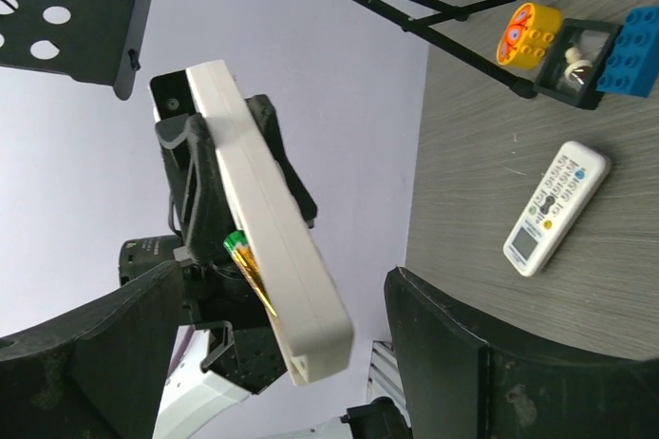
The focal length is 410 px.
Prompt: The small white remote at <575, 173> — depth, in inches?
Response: 14.1 inches

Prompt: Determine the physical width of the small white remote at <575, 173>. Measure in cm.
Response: 4.6 centimeters

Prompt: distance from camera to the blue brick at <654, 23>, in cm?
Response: 30.9 centimeters

